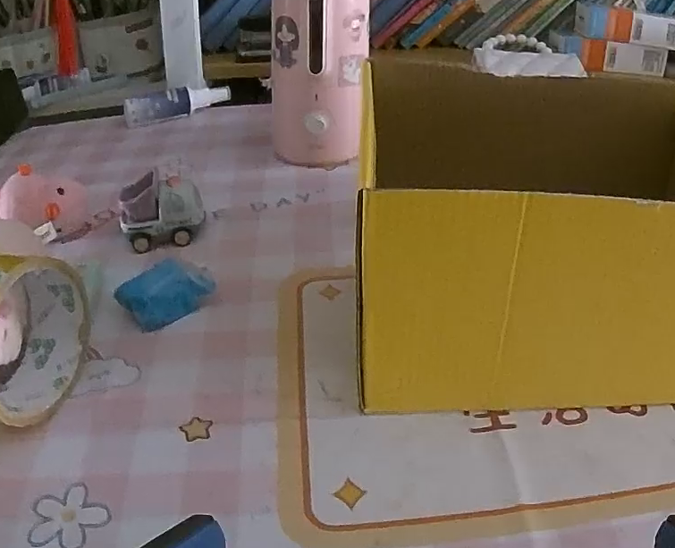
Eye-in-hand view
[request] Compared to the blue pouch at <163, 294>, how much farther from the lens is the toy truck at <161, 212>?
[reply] 7.2 centimetres
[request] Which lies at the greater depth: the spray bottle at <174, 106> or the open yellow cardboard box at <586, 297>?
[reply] the spray bottle
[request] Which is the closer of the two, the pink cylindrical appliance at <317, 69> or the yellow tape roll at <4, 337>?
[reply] the yellow tape roll
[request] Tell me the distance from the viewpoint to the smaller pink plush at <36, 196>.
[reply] 45.3 centimetres
